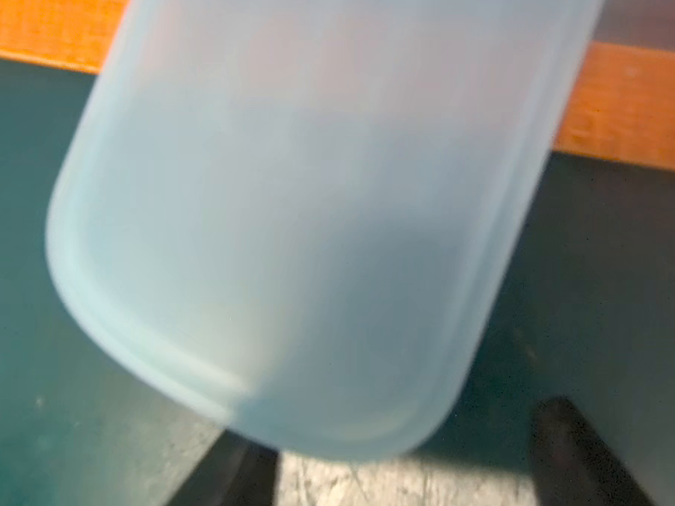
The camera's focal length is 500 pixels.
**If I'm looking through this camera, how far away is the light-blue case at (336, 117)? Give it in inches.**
About 3.4 in from the camera.

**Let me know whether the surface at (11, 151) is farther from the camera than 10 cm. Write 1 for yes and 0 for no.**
1

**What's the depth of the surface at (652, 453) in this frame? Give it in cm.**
Depth: 11.1 cm.

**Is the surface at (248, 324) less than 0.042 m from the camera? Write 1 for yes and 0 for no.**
0

